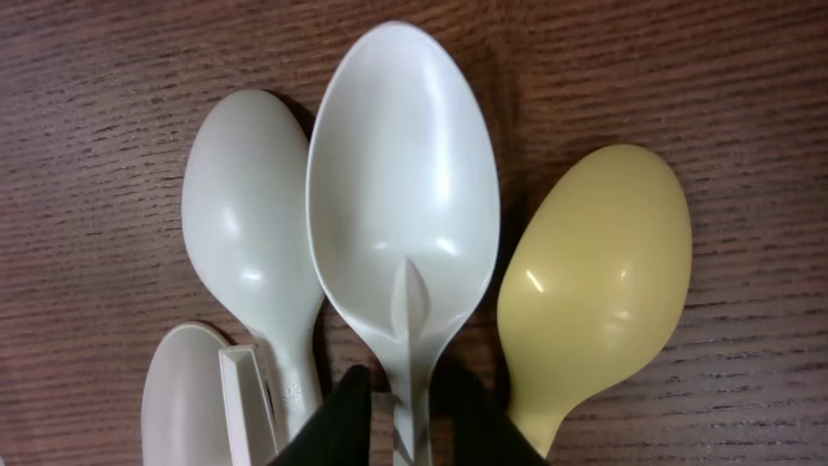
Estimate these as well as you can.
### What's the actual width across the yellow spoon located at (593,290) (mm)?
About 33 millimeters

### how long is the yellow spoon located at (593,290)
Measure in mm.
About 47 millimeters

